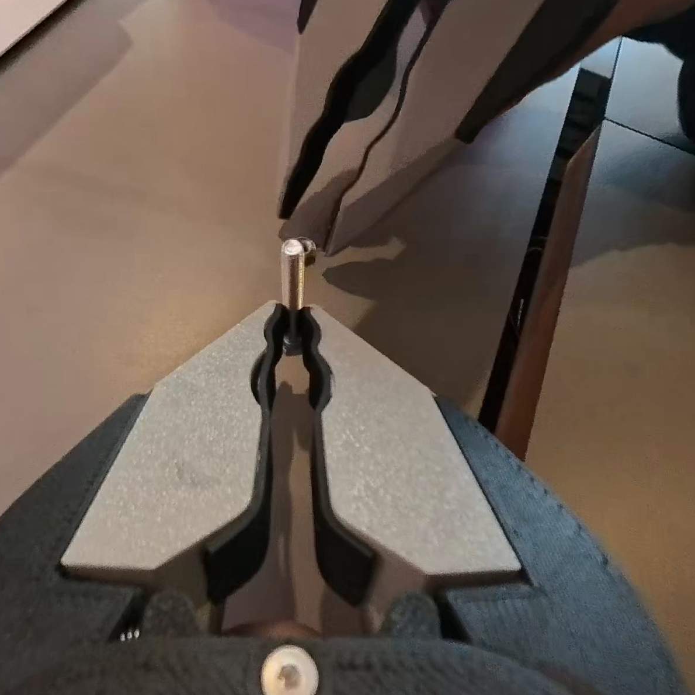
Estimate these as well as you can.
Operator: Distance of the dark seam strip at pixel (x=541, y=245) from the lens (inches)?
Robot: I'd estimate 9 in.
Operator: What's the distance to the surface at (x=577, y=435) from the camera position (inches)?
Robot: Roughly 8 in from the viewpoint.
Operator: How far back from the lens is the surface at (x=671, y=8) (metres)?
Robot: Maybe 0.19 m.
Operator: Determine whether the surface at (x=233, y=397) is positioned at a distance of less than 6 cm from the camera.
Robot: No
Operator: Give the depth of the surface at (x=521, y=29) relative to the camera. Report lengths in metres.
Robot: Somewhere near 0.14 m.
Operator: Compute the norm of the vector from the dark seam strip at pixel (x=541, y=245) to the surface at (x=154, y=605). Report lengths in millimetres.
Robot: 229 mm or so.
